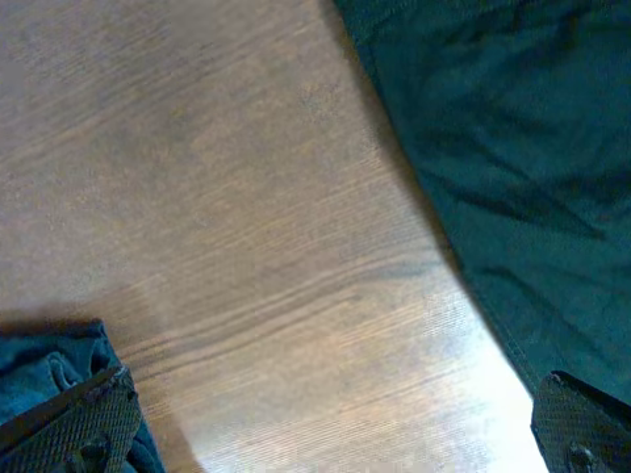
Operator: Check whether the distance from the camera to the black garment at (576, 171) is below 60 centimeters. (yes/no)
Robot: Yes
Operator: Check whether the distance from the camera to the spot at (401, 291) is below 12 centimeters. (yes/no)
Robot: No
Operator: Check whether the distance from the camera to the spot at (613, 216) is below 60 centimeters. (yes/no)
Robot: Yes
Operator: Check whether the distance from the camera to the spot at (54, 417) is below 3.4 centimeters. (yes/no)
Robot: No
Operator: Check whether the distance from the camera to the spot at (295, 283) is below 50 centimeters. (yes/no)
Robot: Yes
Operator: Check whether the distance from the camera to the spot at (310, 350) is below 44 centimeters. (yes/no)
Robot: Yes
